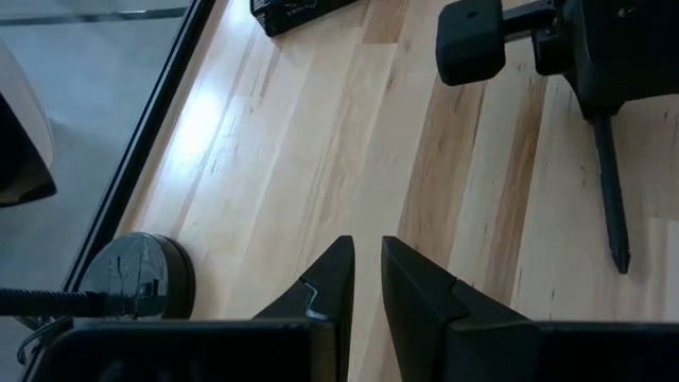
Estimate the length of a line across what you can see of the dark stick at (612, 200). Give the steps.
Actual span ≈ 10.4 cm
Endpoints: (601, 116), (623, 272)
Span in the image = √((623 − 601)² + (272 − 116)²) = 158 px
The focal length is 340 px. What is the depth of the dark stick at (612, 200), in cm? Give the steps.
Distance = focal length × actual span ÷ span in the image = 340 × 10.4 ÷ 158 = 22.4 cm
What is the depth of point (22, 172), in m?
0.155
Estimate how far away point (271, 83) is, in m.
0.375
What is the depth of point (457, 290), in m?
0.070
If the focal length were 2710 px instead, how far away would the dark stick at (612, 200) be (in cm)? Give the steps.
Distance = focal length × actual span ÷ span in the image = 2710 × 10.4 ÷ 158 = 178.4 cm
